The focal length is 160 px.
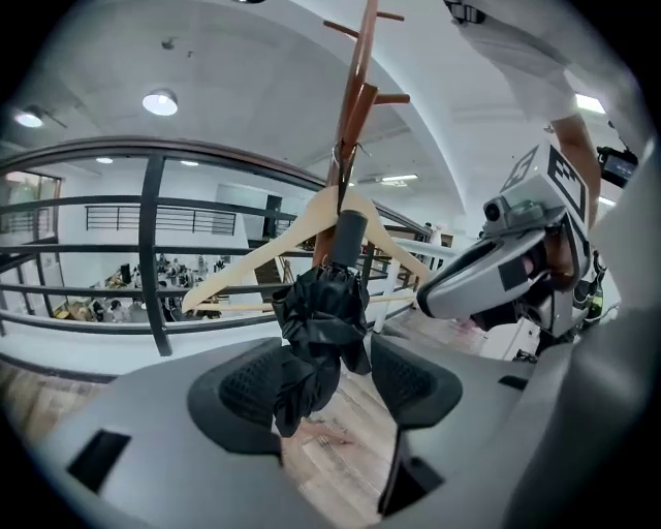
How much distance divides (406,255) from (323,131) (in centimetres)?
509.8

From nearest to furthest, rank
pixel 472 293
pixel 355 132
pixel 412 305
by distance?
pixel 472 293 < pixel 355 132 < pixel 412 305

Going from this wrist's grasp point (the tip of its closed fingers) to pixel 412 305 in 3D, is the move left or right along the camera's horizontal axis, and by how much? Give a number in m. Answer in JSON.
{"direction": "right", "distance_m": 1.050}

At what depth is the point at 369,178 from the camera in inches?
211.53

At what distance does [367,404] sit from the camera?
0.564 m

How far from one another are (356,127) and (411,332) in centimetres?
161.2

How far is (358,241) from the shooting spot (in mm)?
174

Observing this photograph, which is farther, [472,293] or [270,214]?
[270,214]

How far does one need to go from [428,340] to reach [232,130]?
661.9cm

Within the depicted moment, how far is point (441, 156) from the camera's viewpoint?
1800mm

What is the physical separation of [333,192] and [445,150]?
3022 mm

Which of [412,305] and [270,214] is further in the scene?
[412,305]

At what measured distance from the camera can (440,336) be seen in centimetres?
128.0

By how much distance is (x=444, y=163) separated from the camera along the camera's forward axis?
1953mm

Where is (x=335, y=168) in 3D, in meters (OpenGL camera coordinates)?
(0.006, 0.132, -0.198)

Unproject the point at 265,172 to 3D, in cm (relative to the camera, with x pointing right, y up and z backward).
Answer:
(-29.2, 41.3, -61.5)

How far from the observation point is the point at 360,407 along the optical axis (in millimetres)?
547

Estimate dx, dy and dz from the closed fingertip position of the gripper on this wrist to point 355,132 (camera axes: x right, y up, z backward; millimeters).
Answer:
(27, 239, -72)

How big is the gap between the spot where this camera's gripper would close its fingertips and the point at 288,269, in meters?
5.232

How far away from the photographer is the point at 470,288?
7.9 cm

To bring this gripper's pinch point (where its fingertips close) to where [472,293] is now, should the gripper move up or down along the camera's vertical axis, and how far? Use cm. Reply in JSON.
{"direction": "up", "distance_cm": 3.4}

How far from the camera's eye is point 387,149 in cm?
362.9

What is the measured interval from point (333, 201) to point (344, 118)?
14.8cm

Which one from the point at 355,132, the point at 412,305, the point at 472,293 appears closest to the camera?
the point at 472,293

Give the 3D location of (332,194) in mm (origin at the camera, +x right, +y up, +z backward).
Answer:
(2, 85, -183)

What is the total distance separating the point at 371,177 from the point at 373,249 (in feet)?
17.294

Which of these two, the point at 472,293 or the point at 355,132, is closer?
the point at 472,293
